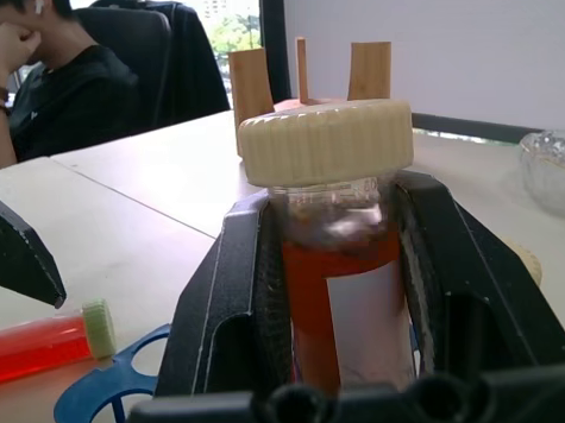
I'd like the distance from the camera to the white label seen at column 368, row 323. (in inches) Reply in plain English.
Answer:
About 3.6 in from the camera.
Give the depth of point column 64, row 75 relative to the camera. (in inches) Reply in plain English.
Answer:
Somewhere near 37.0 in.
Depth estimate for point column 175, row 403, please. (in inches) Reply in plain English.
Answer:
It's roughly 2.5 in from the lens.
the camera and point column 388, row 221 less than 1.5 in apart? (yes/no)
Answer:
no
